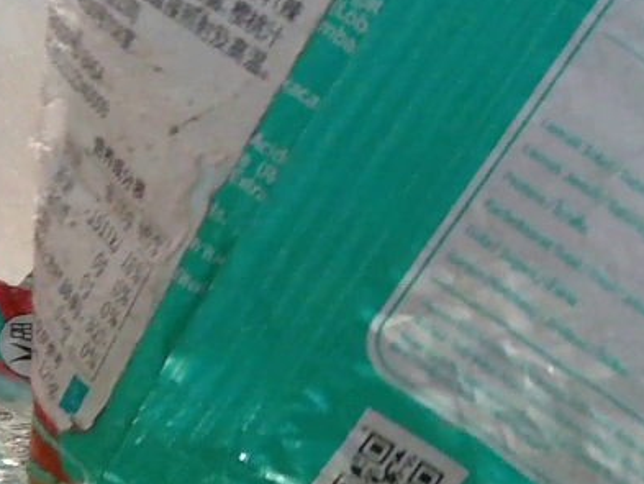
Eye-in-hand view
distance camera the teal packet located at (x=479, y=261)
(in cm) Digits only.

5.7

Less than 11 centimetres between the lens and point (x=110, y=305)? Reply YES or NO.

YES

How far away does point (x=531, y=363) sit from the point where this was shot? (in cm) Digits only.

5.7

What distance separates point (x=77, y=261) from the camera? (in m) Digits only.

0.070

